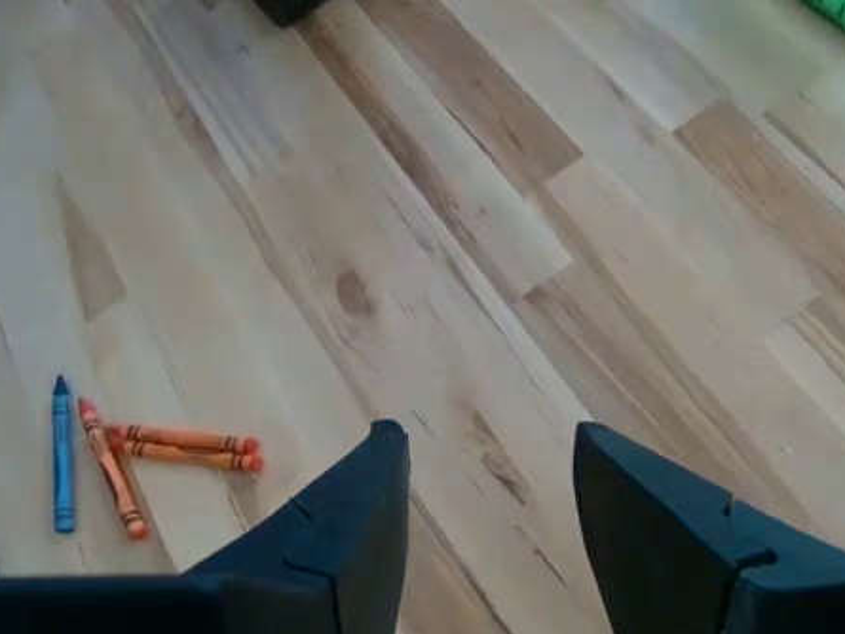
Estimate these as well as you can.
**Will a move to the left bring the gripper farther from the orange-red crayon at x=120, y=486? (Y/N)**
N

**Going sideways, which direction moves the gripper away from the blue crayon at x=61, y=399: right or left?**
right

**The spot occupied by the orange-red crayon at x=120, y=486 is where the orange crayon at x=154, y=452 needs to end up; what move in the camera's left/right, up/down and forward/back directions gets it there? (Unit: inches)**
left 0.7in / down 0.7in / back 0.1in

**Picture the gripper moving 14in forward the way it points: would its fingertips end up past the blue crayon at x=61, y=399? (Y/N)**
Y

